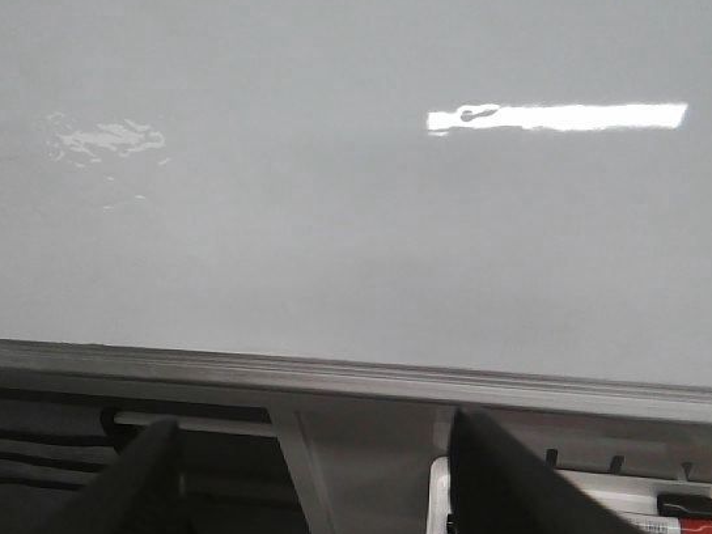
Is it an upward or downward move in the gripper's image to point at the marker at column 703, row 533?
It's down.
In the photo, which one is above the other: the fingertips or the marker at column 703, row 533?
The fingertips appear above the marker at column 703, row 533 in the photo.
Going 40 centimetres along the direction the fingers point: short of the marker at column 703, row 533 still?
no
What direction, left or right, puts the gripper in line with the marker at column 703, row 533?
The answer is right.
